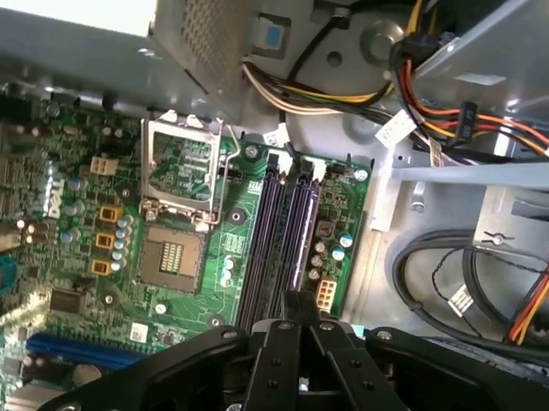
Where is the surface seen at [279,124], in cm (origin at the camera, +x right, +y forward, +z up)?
(0.3, 21.9, 5.2)

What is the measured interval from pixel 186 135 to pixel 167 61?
4.04 inches

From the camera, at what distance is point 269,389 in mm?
78

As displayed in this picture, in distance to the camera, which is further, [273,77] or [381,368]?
[273,77]

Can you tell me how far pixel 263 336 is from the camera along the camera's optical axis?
115mm

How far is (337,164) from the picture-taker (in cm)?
21.4

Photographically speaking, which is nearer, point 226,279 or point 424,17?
point 424,17

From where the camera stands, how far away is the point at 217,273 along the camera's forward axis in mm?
228

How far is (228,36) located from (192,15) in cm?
5.7

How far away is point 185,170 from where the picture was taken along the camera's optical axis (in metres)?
0.222

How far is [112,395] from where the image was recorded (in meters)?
0.078

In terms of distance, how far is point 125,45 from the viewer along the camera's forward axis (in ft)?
0.288

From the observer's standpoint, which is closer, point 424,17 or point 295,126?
point 424,17

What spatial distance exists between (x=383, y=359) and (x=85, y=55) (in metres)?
0.137

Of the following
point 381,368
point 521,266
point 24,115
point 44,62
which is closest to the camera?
point 381,368

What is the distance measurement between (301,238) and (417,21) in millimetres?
138

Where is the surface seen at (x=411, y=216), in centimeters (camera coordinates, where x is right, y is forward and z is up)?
(9.5, 23.6, -0.8)

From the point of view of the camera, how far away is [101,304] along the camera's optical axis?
0.760ft

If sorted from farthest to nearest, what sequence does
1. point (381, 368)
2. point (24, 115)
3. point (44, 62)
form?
point (24, 115) → point (44, 62) → point (381, 368)

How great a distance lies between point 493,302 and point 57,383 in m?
0.312

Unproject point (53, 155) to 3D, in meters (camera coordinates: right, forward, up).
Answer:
(-0.142, 0.217, 0.032)

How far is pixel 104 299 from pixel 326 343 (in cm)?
18.4

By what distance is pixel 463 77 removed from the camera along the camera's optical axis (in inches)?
6.32
